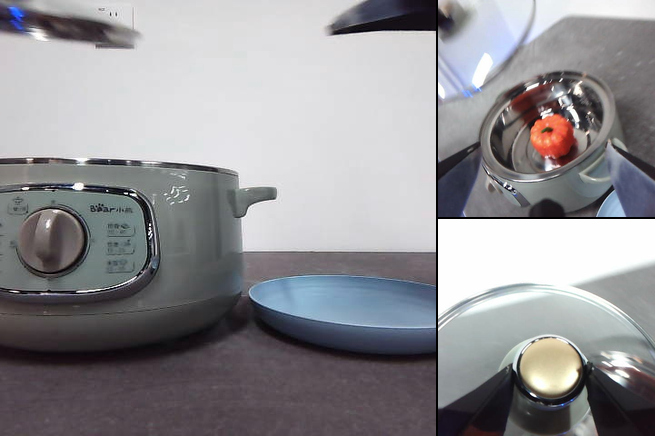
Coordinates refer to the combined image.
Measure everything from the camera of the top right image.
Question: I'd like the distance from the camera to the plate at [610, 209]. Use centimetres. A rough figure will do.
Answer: about 32 centimeters

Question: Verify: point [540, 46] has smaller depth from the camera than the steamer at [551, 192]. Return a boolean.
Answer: false

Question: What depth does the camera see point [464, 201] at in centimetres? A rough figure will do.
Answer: about 11 centimeters

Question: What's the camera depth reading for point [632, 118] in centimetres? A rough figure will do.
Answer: about 44 centimeters

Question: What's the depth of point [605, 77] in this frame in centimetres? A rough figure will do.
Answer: about 56 centimeters

